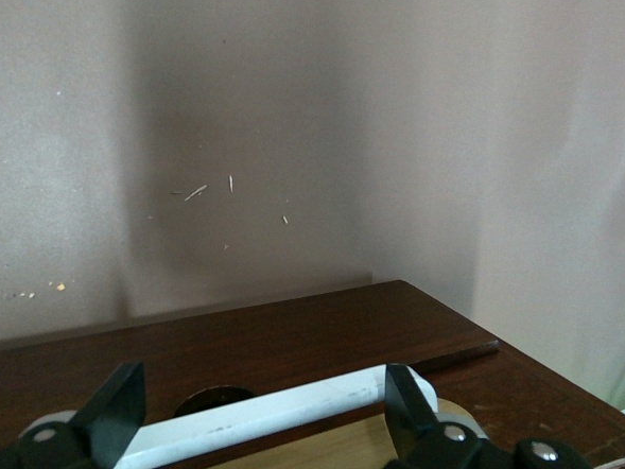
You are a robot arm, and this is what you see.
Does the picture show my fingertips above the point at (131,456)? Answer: yes
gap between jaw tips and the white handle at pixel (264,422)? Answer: 1.8 centimetres
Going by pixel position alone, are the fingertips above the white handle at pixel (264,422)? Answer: yes
